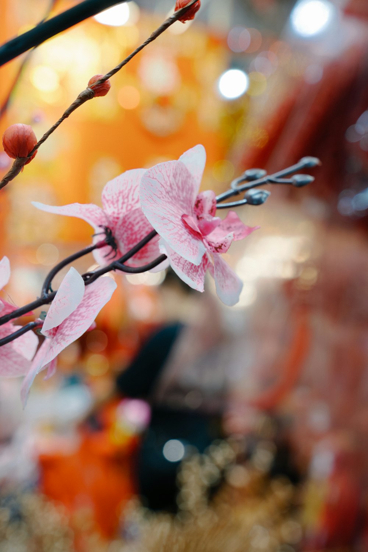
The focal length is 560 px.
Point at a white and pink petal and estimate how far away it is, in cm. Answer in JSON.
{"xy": [171, 206], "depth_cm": 26.3}
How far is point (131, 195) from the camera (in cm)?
29.4
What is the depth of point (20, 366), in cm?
30.7
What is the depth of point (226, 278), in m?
0.29
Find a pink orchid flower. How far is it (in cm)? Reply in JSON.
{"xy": [191, 223], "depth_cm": 26.4}
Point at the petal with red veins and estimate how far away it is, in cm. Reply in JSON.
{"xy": [71, 328], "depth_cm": 26.7}
